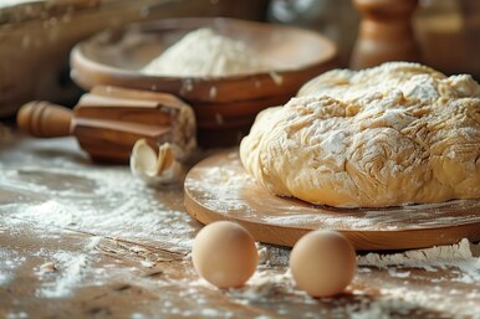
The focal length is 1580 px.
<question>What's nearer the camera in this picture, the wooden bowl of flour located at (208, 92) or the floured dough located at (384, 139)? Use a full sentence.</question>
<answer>Depth-wise, of the wooden bowl of flour located at (208, 92) and the floured dough located at (384, 139), the nearer is the floured dough.</answer>
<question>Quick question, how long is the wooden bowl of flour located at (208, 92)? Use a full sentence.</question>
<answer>The actual length of the wooden bowl of flour located at (208, 92) is close to 0.24 metres.</answer>
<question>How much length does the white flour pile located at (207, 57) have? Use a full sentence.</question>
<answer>The estimated length of the white flour pile located at (207, 57) is 0.11 metres.</answer>
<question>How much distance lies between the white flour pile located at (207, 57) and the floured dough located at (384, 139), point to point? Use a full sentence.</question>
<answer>Measured in 3D, the distance from the white flour pile located at (207, 57) to the floured dough located at (384, 139) is 0.28 metres.</answer>
